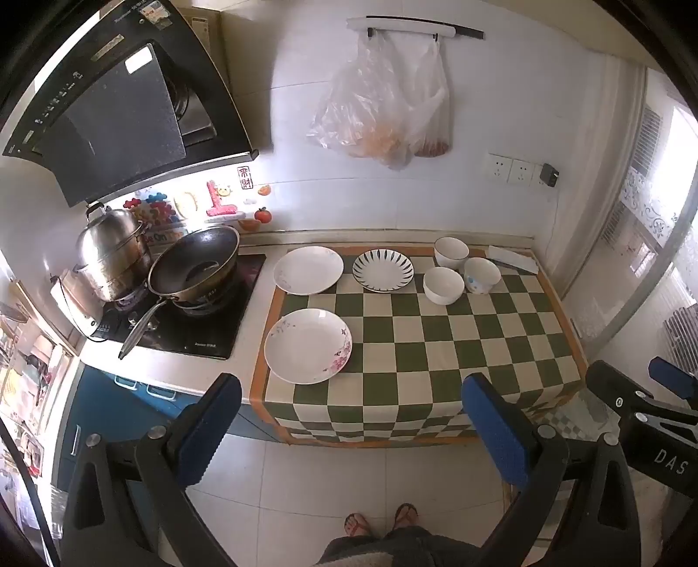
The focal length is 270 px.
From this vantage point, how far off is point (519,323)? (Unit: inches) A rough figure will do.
25
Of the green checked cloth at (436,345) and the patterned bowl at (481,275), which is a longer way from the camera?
patterned bowl
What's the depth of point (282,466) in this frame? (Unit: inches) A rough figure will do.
42
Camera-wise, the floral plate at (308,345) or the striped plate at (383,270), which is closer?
floral plate
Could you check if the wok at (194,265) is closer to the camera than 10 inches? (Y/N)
N.
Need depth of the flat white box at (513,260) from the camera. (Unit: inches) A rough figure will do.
31
